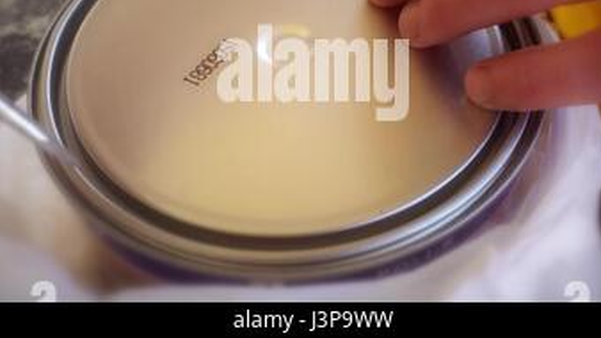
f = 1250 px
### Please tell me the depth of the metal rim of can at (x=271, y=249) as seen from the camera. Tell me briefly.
About 34.8 centimetres from the camera.

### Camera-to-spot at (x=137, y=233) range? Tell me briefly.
About 35.2 centimetres from the camera.

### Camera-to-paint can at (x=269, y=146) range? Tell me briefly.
Looks like 36.2 centimetres.

